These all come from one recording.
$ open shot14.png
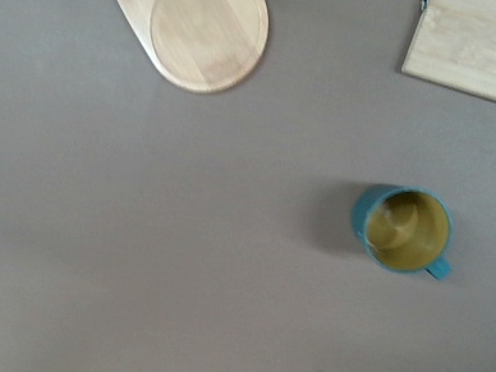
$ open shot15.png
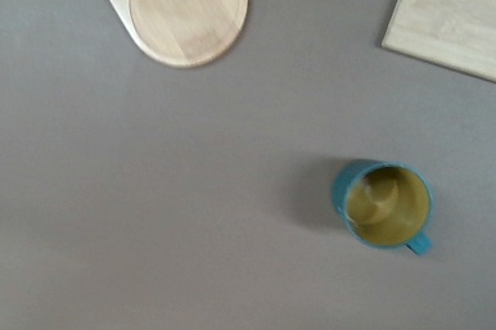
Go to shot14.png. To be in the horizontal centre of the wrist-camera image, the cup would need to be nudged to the left.
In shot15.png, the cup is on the right.
